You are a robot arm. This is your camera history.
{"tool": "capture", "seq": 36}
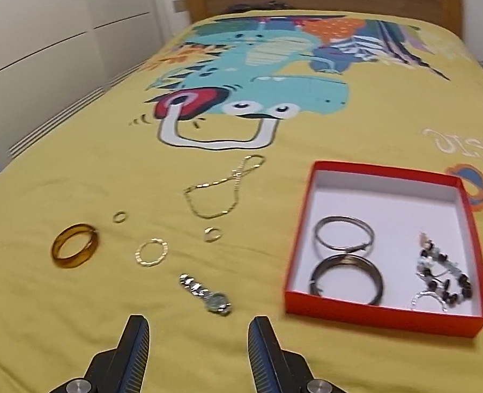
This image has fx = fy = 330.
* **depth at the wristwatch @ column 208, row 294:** 32.9 cm
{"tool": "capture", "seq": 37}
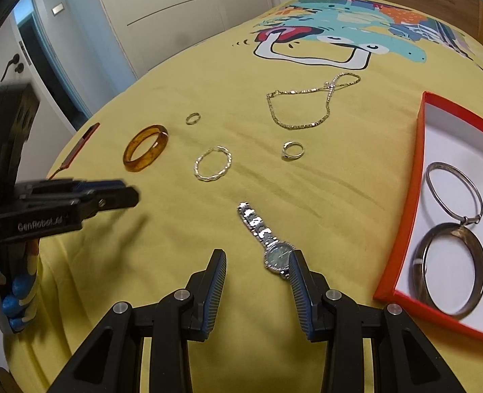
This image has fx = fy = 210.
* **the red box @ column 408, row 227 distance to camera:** 9.3 cm
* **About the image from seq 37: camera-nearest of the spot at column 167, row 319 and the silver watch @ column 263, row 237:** the spot at column 167, row 319
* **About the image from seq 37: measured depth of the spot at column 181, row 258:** 15.9 cm
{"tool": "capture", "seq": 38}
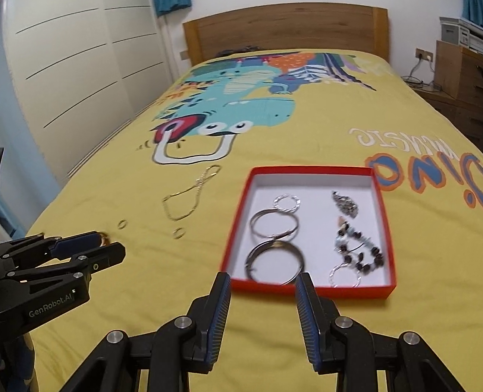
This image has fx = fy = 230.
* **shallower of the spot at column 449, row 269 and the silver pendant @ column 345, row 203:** the spot at column 449, row 269
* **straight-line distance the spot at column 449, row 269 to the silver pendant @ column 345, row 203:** 19.2 cm
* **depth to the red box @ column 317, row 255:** 27.9 cm
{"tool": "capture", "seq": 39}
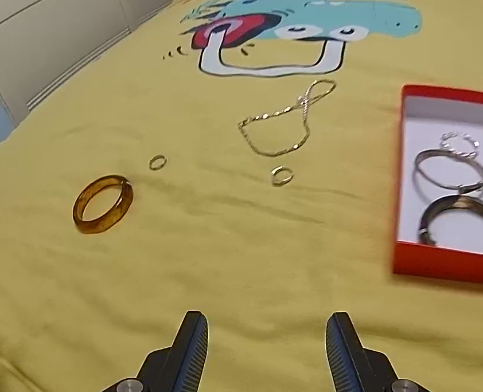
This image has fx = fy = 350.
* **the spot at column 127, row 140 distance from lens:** 44.8 cm
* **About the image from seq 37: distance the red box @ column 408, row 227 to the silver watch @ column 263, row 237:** 9.9 cm
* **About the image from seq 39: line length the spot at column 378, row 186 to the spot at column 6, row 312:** 39.2 cm
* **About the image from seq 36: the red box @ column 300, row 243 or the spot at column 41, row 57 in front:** the red box @ column 300, row 243
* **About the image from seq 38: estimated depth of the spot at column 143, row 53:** 145.8 cm
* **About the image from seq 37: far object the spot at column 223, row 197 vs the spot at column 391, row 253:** the spot at column 223, row 197
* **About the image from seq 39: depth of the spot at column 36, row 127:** 63.4 cm
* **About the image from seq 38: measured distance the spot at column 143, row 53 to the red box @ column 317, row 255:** 192.4 cm
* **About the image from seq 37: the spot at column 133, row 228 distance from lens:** 19.1 cm
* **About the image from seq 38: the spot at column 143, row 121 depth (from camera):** 94.1 cm
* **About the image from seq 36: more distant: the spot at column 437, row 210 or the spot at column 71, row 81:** the spot at column 71, row 81
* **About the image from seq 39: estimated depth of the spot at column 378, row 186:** 28.8 cm
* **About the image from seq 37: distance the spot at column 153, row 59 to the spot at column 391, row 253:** 119.6 cm
